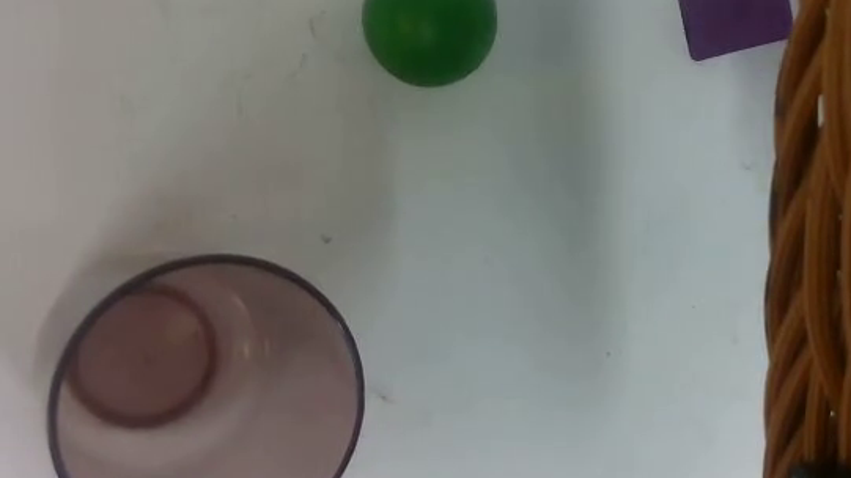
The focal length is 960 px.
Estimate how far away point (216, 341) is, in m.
0.312
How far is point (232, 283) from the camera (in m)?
0.311
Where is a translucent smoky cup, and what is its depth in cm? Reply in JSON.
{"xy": [206, 408], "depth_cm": 31.2}
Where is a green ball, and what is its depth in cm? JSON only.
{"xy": [428, 18], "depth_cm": 31.2}
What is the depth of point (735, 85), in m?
0.423
